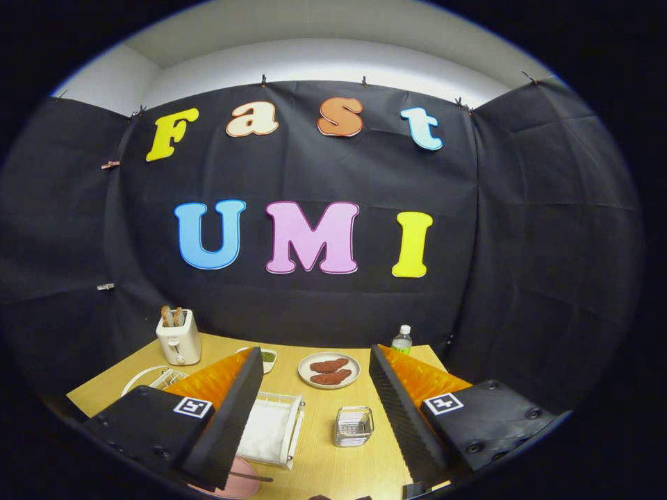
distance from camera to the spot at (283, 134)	0.800 meters
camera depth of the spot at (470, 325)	0.864 meters
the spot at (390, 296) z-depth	0.891 meters
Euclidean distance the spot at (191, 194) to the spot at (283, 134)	0.479 meters
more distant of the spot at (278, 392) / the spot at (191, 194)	the spot at (191, 194)
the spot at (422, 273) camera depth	0.892 meters
